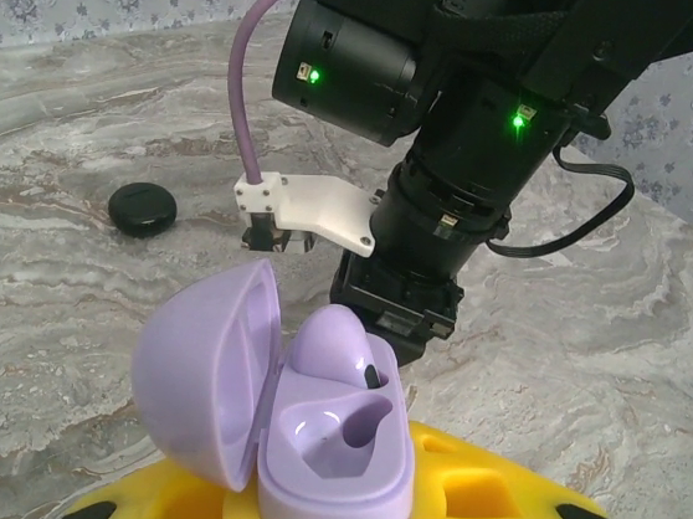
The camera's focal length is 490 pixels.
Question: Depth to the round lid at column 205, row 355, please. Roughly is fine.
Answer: roughly 58 millimeters

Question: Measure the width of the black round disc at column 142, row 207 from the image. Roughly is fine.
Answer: roughly 48 millimeters

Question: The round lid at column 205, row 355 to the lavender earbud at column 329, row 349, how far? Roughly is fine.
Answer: roughly 24 millimeters

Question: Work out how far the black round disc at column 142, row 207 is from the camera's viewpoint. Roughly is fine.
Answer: roughly 361 millimeters

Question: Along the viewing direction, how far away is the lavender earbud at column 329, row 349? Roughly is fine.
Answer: roughly 77 millimeters

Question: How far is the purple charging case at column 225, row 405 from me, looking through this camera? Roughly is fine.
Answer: roughly 61 millimeters

